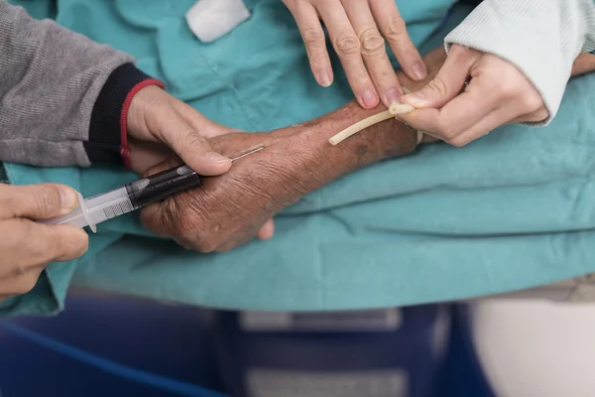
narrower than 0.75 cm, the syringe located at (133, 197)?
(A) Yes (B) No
(B)
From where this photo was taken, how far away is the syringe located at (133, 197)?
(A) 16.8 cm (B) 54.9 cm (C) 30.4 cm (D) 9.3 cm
(B)
